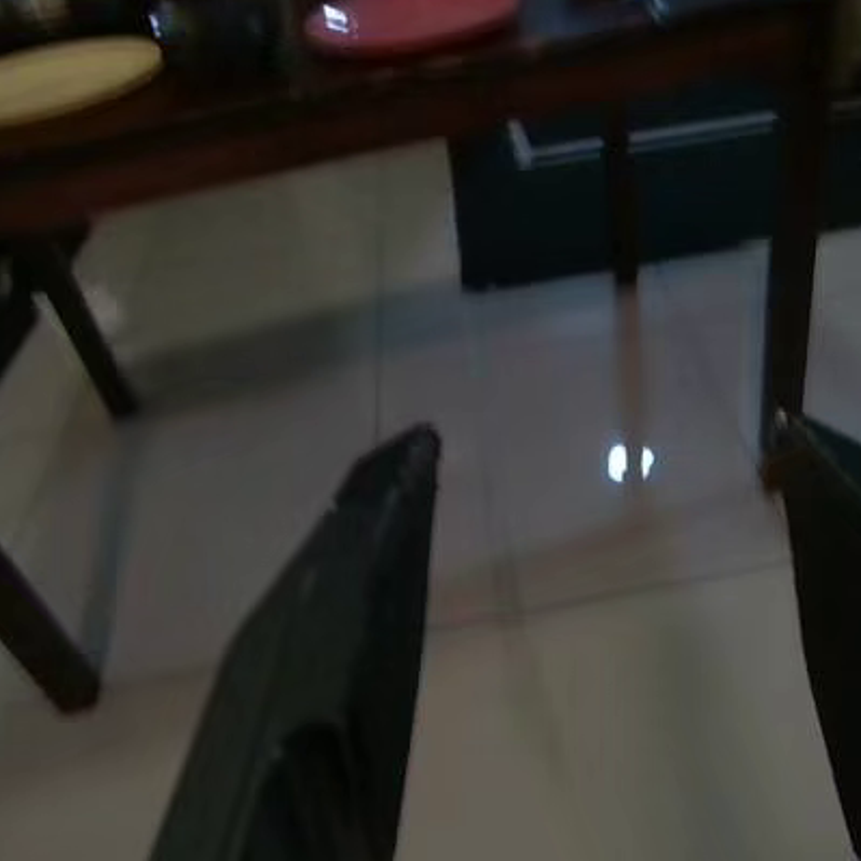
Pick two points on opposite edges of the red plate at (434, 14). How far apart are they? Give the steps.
Actual size ≈ 19.7 cm
Edges: (305, 33), (518, 2)
Size in the image = sqrt((518 - 305)^2 + (33 - 2)^2) = 215 px
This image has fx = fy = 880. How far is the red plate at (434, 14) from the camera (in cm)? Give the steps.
Distance = focal length * actual size / size in the image = 880 * 19.7 / 215 = 80.6 cm
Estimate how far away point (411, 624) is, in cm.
8.9
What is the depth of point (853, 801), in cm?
8.2
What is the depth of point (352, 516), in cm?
8.5
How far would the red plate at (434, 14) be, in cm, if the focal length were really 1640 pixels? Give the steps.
Distance = focal length * actual size / size in the image = 1640 * 19.7 / 215 = 150.3 cm
